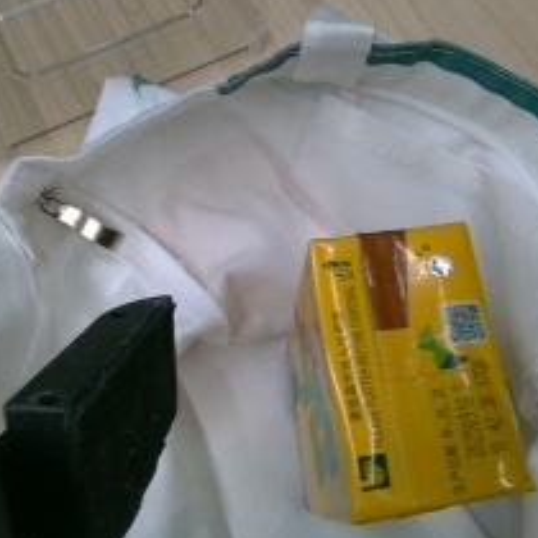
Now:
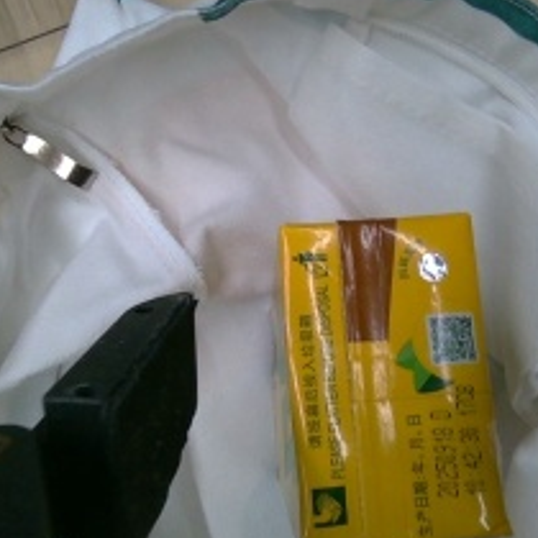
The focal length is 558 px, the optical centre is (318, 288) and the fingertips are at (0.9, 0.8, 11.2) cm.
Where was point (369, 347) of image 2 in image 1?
[394, 334]
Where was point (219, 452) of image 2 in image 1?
[246, 489]
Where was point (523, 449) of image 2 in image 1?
[535, 450]
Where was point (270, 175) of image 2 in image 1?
[278, 226]
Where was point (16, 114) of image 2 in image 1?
[53, 186]
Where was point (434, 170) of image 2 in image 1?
[426, 210]
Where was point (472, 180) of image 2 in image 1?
[460, 214]
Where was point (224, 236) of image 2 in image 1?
[242, 281]
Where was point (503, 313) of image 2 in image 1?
[502, 328]
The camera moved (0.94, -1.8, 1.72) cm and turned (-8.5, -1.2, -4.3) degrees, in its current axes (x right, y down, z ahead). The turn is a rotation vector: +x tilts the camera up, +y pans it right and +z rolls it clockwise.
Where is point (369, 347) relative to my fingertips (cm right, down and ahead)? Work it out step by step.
Match in image 1: (394, 334)
Lens distortion: small
Without the rotation = (394, 334) rotated by (8.5, 1.2, 4.3) degrees = (405, 257)
Shift in y = 257 - 347 = -90 px
Pixels from centre = 257 - 288 = -31 px
Depth = (focal length * move down - pixels from centre * move ahead) / shift = (558 * (-1.8) - (-31) * 1.72) / (-90) = (-1004.4 - (-53.32)) / (-90) = -951.08 / (-90) = 10.6 cm
Right of the camera = (x - centre x) * depth / focal length = (369 - 318) * 10.6 / 558 = 1.0 cm
Down from the camera = (y - centre y) * depth / focal length = (347 - 288) * 10.6 / 558 = 1.1 cm
Offset = (right, down, depth) - fingertips = (1.0, 1.1, 10.6) - (0.9, 0.8, 11.2) = (0.1, 0.3, -0.6) cm
If I closed now, would that point be between the fingertips? yes
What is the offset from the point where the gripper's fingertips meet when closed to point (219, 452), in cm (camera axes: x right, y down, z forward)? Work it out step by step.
Match in image 1: (246, 489)
Lens distortion: small
Without the rotation = (246, 489) rotated by (8.5, 1.2, 4.3) degrees = (249, 394)
Shift in y = 394 - 452 = -58 px
Pixels from centre = 394 - 288 = 106 px
Depth = (focal length * move down - pixels from centre * move ahead) / shift = (558 * (-1.8) - 106 * 1.72) / (-58) = (-1004.4 - 182.32) / (-58) = -1186.72 / (-58) = 20.5 cm
Right of the camera = (x - centre x) * depth / focal length = (219 - 318) * 20.5 / 558 = -3.6 cm
Down from the camera = (y - centre y) * depth / focal length = (452 - 288) * 20.5 / 558 = 6.0 cm
Offset = (right, down, depth) - fingertips = (-3.6, 6.0, 20.5) - (0.9, 0.8, 11.2) = (-4.5, 5.2, 9.3) cm
If I closed now, would that point be between the fingertips? no
